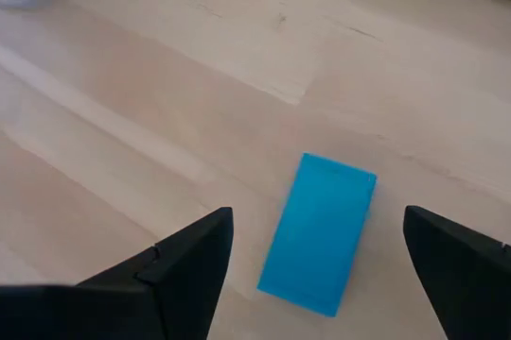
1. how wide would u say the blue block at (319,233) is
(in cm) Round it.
Around 3 cm, I'd say.
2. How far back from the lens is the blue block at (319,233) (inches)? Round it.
The camera is 5 in from the blue block at (319,233).
